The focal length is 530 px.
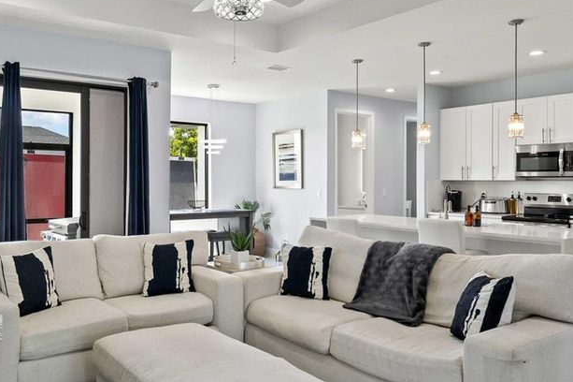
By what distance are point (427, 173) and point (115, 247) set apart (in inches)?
201

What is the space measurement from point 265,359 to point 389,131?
681cm

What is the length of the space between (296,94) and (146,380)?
631 centimetres

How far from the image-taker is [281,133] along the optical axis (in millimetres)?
8432

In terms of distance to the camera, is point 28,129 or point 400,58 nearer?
point 28,129

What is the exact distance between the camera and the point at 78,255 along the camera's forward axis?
12.1 feet

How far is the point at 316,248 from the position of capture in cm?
390

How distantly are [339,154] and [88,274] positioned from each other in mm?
5659

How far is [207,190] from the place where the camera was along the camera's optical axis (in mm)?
8465

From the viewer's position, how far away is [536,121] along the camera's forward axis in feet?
22.9

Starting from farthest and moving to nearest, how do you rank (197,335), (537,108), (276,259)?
(276,259) > (537,108) > (197,335)

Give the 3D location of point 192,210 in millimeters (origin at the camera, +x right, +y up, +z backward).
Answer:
(-1460, -295, -7998)

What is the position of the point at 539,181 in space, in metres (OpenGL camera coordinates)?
(3.15, 0.12, -7.20)

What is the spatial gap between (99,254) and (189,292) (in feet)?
2.39

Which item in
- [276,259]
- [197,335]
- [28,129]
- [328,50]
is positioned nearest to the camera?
[197,335]

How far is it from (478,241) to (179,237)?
2425 mm

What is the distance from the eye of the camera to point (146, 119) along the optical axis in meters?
5.01

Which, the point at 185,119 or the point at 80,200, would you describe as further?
the point at 185,119

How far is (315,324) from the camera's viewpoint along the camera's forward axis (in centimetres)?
315

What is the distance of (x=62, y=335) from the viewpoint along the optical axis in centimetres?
295

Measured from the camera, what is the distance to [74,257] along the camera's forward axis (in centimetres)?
365

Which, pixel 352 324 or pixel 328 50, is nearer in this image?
pixel 352 324

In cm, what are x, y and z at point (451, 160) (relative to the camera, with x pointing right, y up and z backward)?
(226, 42, -783)
